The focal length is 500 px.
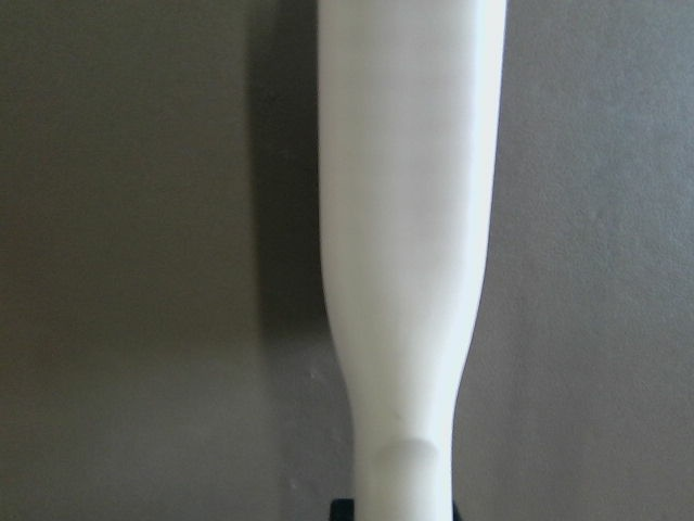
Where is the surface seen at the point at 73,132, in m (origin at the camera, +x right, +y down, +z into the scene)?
(-0.087, -0.040, 0.158)

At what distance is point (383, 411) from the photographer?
0.400 feet

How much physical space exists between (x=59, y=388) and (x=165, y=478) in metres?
0.047

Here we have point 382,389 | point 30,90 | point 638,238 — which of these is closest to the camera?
point 382,389

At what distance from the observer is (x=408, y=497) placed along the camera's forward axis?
113 mm

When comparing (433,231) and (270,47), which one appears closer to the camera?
(433,231)

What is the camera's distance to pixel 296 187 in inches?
6.50

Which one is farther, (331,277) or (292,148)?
(292,148)

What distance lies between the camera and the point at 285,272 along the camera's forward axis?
168 mm

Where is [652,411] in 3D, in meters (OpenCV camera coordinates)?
(0.113, 0.057, 0.186)

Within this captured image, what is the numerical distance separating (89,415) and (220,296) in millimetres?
60

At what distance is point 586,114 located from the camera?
0.557ft

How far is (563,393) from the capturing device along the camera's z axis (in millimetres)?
182

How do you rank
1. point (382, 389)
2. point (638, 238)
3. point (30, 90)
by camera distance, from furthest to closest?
point (638, 238) > point (30, 90) > point (382, 389)

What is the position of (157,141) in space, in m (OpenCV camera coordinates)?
(-0.061, -0.037, 0.160)

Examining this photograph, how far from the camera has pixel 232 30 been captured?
0.158m

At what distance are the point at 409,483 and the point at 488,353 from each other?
0.075 meters

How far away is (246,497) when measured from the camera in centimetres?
17.6

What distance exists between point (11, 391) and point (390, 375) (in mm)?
130

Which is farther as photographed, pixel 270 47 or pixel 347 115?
pixel 270 47

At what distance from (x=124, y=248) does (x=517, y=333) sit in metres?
0.137

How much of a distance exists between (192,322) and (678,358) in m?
0.175

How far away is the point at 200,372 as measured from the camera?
17.0 centimetres
